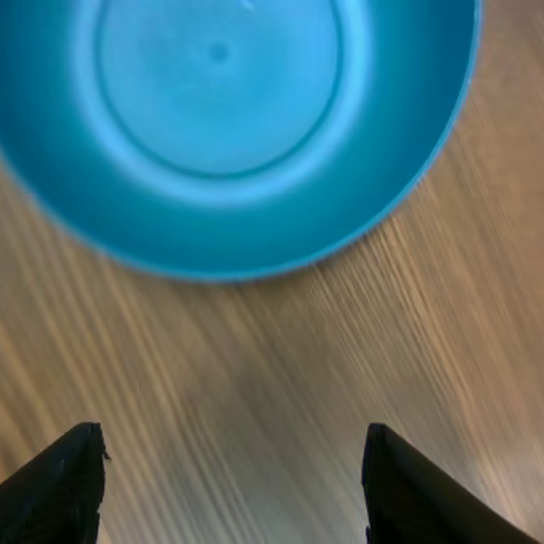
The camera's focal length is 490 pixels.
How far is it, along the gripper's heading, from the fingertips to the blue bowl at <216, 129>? The fingertips would draw level with the blue bowl at <216, 129> after a forward move of 0.174 m.
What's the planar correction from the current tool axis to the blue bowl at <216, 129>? Pointing the fingers straight at the blue bowl at <216, 129> calls for a shift of 0.009 m to the left and 0.030 m up.
